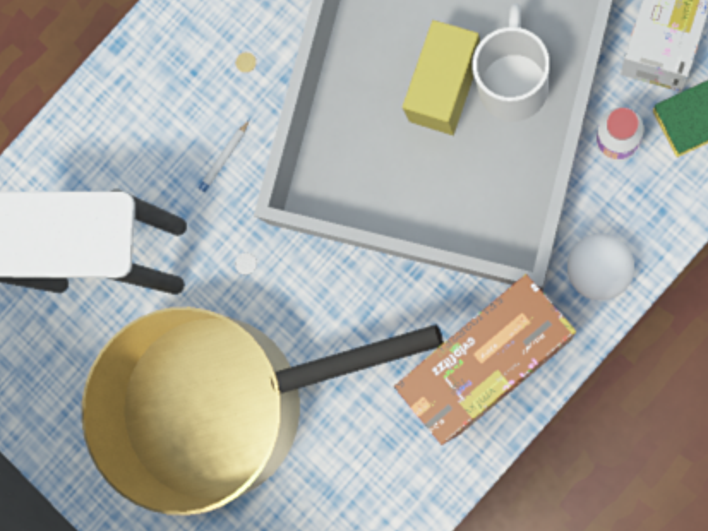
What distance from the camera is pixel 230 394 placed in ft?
4.372

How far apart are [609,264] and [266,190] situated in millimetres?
351

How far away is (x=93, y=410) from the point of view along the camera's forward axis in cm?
126.3

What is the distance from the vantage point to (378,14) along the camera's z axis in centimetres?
134.8

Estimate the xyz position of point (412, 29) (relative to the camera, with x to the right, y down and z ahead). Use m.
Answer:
(0.063, -0.255, 1.341)

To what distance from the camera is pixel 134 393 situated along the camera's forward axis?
134.9cm

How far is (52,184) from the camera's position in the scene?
1390 mm

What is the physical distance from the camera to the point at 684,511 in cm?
215.9

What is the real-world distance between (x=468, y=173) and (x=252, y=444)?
364 millimetres

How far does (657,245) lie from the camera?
128.3 centimetres

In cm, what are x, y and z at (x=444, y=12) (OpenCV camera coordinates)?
(9.8, -27.3, 133.7)

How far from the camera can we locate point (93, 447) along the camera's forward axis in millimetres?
1243

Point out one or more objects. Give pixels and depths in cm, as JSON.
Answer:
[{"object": "block", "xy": [441, 77], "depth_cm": 125.4}, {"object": "bottle", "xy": [619, 134], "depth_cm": 120.5}, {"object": "sponge", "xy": [705, 113], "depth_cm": 126.2}, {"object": "box", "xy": [672, 12], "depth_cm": 123.3}]

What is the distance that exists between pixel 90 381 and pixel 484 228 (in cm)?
43.1

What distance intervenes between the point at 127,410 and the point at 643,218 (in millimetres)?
581
